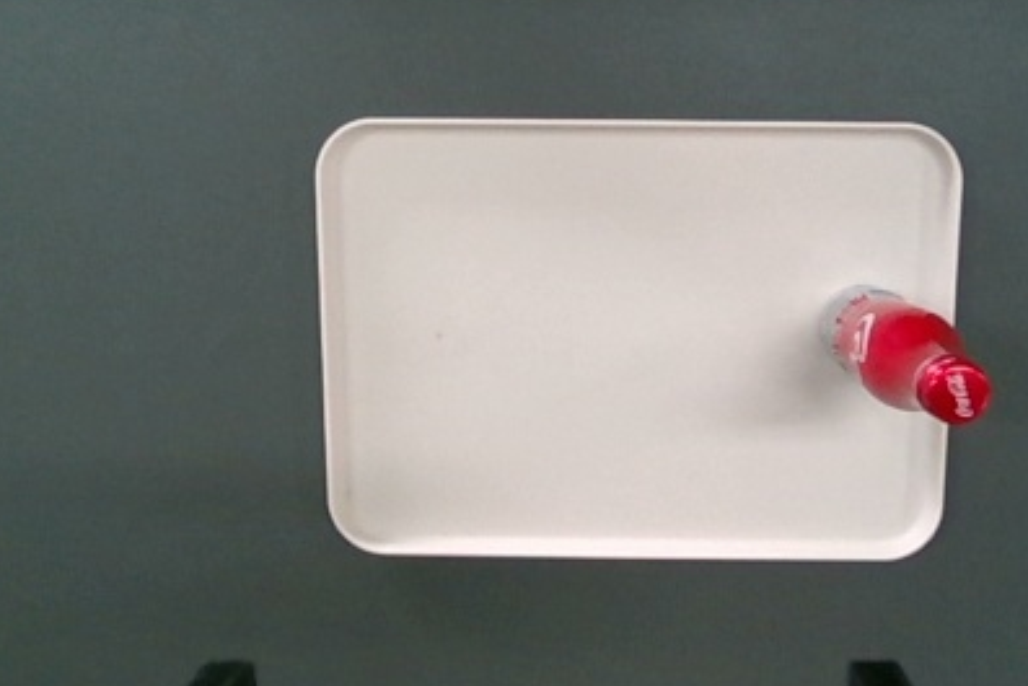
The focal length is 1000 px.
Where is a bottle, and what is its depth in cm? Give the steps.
Position in the image: (907, 358)
Opposite edges: (890, 404), (931, 311)
Apparent span = sqrt((931 - 890)**2 + (404 - 311)**2) = 102 px
True span ~ 5.0 cm
Depth = focal length * true span / apparent span = 1000 * 5.0 / 102 = 49.0 cm
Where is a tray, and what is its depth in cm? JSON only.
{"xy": [594, 335], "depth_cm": 60.2}
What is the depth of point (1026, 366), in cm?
60.7
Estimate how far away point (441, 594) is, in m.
0.627
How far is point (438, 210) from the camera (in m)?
0.592
